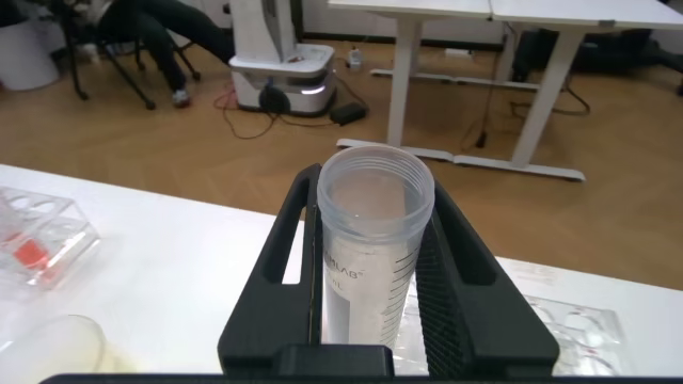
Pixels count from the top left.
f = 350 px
Query: What distance separates the point at x=381, y=88 from the camera, in feet? Roughly is fine. Just the number.
Result: 8
Query: Any idea how far the point at x=539, y=313 is from the point at x=543, y=230, in feet? Roughly is fine. Just the number.
Result: 4
Query: Distance of the point at x=539, y=313 from the lens, in feet? Roughly is fine. Just the number.
Result: 1
Query: Can you tell if the point at x=136, y=306 is more than 0.5ft away from the camera?
Result: yes
